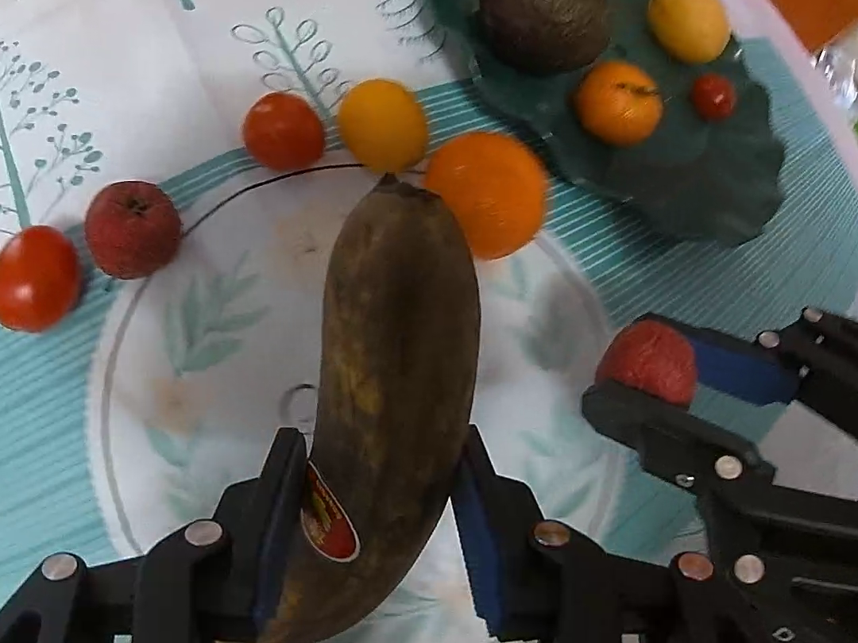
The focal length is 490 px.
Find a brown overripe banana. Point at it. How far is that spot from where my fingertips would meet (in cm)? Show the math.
Where the fingertips would meet: pixel (367, 446), depth ≈ 13.1 cm
Brown overripe banana: pixel (395, 353), depth ≈ 8.8 cm
Ahead = object depth − fingertip depth = 8.8 − 13.1 = -4.3 cm
Right of the fingertips ≈ 0.5 cm
Down from the fingertips ≈ -2.9 cm
Total distance = √(ahead² + right² + down²) = √((-4.3)² + 0.5² + (-2.9)²) = 5.2 cm
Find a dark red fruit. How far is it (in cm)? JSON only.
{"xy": [133, 229], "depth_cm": 13.6}
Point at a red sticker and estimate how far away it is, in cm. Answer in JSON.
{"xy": [328, 514], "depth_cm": 10.0}
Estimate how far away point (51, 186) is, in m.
0.158
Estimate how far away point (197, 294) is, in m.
0.161
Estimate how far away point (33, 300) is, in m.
0.127
